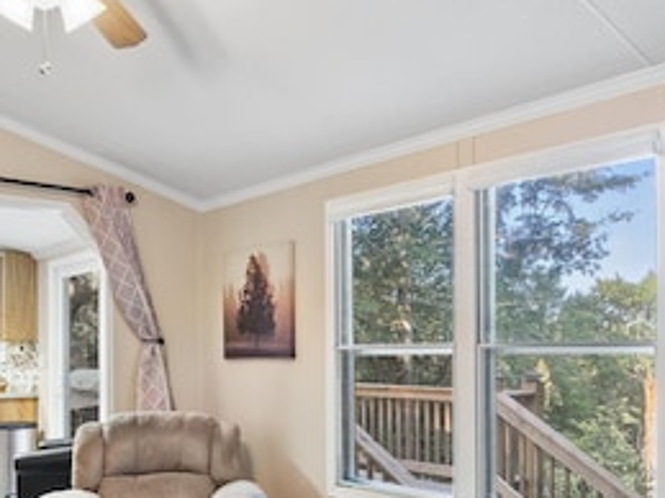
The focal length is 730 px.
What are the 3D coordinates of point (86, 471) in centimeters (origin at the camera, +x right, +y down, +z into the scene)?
(-131, 118, 363)

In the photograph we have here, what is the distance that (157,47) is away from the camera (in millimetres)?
3228

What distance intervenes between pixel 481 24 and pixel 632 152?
0.75 meters

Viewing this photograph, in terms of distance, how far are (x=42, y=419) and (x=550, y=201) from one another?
539 cm

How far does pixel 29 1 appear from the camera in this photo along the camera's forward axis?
2370mm

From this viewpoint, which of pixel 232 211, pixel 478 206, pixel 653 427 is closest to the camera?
pixel 653 427

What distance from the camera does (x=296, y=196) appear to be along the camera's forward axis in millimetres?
4293

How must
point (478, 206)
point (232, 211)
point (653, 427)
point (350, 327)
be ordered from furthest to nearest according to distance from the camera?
point (232, 211), point (350, 327), point (478, 206), point (653, 427)

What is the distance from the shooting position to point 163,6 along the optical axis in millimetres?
2940

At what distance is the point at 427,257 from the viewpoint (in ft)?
12.0

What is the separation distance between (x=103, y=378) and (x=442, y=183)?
248 centimetres

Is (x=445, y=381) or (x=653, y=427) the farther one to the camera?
(x=445, y=381)

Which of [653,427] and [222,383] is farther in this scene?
[222,383]

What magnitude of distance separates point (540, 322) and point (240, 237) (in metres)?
2.15

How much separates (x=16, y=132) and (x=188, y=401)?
1.94 metres

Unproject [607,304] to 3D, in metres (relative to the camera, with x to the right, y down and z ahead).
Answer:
(1.07, 0.23, 2.92)

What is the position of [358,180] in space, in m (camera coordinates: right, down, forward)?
(0.12, -0.33, 3.94)

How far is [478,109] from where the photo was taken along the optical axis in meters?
3.29

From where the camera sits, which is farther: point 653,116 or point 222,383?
point 222,383

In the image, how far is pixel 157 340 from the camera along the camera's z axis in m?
4.51

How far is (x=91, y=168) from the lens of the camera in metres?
4.48

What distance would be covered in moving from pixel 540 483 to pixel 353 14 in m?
2.04

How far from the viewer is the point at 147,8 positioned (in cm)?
297
